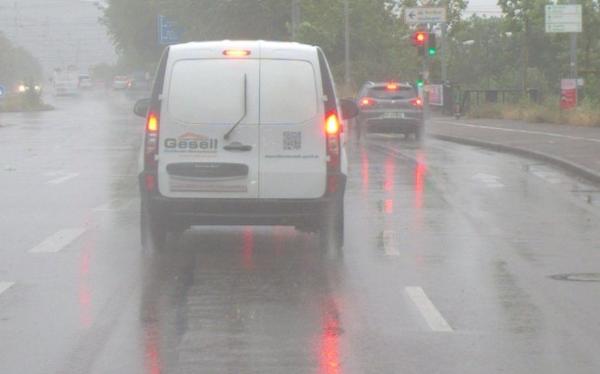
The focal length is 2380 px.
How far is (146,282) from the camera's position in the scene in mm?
19323

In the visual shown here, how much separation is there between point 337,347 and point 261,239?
1067mm

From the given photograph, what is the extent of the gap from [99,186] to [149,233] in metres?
0.83

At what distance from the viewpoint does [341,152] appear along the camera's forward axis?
19352 millimetres

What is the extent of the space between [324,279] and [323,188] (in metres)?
0.74

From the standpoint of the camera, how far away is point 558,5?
69.6 metres

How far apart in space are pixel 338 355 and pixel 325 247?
89cm

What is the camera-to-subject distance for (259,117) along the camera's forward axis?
1929 centimetres

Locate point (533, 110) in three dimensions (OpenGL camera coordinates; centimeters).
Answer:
(742, 241, -7569)

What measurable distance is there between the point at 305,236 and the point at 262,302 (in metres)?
0.64

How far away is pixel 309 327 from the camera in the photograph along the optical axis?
19.3 metres

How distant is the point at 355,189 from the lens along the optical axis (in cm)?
1943

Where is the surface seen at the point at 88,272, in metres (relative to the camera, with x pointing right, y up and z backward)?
(-1.59, -0.64, -17.95)

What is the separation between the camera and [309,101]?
19.3 metres

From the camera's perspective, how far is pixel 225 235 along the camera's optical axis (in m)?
19.3

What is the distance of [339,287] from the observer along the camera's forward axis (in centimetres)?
1956

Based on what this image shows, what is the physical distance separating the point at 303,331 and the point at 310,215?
0.94 m

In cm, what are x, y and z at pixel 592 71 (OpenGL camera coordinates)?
(805, 314, -6565)
